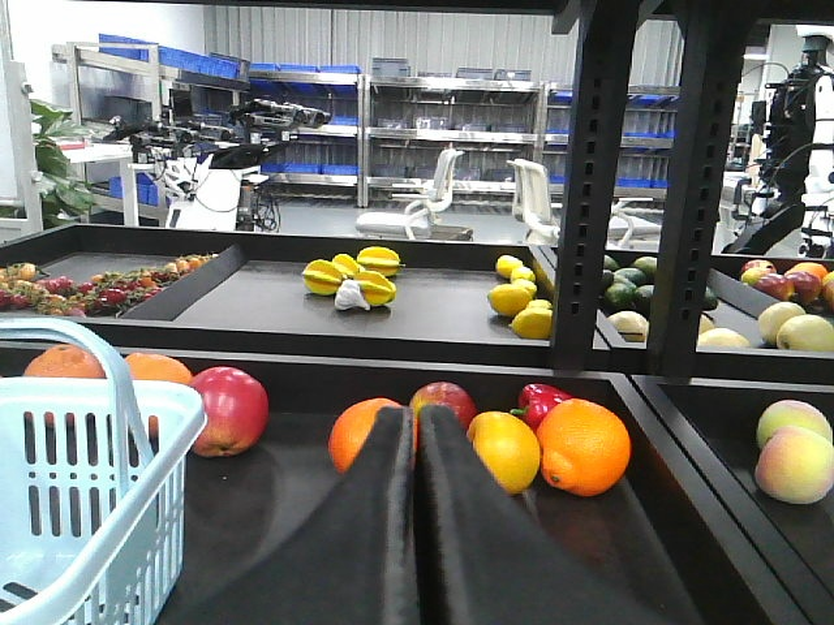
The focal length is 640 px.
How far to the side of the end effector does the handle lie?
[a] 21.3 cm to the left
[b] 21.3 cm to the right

[a] 21.3 cm to the left

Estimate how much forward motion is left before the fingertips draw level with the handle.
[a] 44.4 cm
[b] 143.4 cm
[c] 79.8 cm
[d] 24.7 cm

[d] 24.7 cm

